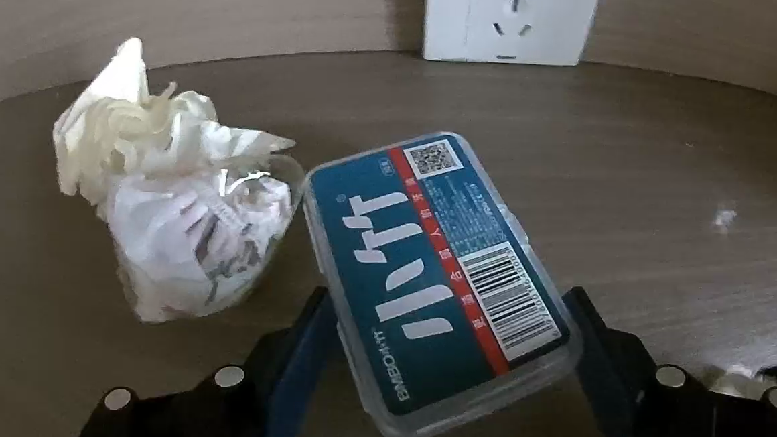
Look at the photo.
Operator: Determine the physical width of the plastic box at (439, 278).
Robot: 5.3 centimetres
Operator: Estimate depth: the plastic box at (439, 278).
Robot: 10.1 centimetres
